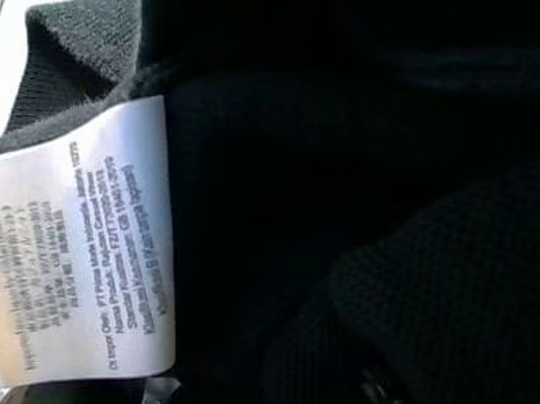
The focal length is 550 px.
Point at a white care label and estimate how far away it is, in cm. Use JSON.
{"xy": [59, 227], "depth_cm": 6.2}
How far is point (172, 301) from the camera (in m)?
0.067
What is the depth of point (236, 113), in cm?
6.0
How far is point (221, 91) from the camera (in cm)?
6.0
